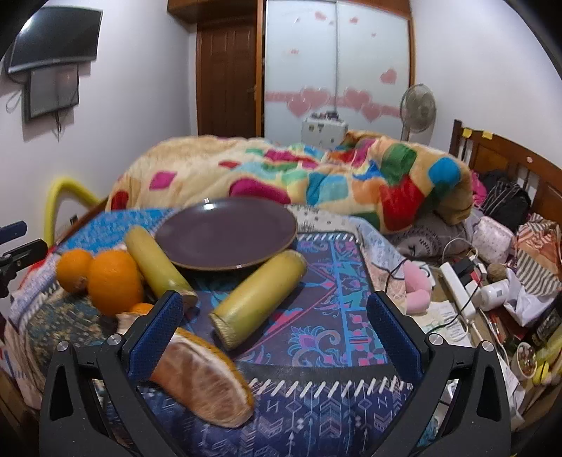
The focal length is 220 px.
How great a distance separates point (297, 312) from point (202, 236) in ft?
0.559

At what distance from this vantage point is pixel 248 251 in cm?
25.7

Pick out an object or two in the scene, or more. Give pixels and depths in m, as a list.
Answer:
- patterned bedspread (316, 316): 0.184 m
- plate (225, 232): 0.297 m

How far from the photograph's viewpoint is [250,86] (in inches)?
86.07

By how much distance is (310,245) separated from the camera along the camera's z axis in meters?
0.280

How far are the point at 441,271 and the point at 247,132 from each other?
2588 mm

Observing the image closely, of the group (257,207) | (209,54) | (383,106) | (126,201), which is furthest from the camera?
(209,54)

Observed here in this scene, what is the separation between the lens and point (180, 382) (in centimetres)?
10.6

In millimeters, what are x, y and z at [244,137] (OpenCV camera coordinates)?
(-381, -1207, 2547)

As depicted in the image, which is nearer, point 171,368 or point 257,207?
point 171,368

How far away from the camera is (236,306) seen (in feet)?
0.522

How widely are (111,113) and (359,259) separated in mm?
1839

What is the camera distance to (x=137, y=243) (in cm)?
19.2

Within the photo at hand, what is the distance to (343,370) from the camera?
136mm

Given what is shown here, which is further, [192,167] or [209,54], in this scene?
[209,54]

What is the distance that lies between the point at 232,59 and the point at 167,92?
90.3cm

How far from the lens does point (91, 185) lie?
106.4 cm

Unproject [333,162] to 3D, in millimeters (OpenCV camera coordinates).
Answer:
(281, -333, 967)
